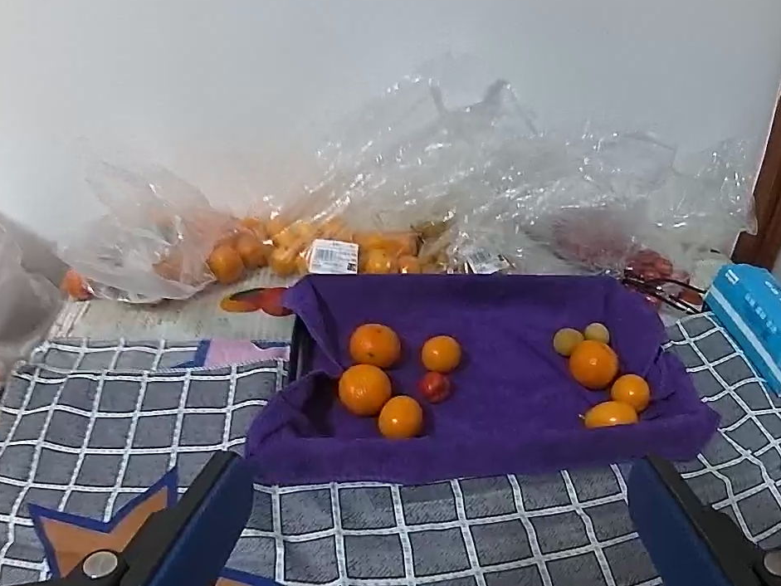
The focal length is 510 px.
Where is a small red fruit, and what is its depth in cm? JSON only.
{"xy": [432, 384], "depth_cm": 39.9}
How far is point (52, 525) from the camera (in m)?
0.26
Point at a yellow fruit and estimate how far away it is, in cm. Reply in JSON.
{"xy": [607, 414], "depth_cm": 38.0}
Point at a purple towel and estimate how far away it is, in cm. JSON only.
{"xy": [515, 407], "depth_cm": 41.2}
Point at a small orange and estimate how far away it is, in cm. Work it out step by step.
Pixel: (363, 388)
Edge pixels: (348, 408), (380, 368)
Size in the image = sqrt((380 - 348)**2 + (408 - 368)**2) = 51 px
Actual size ~ 3.9 cm
Distance from the camera = focal length * actual size / size in the image = 510 * 3.9 / 51 = 39.0 cm
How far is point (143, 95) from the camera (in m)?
0.47
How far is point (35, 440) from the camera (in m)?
0.31
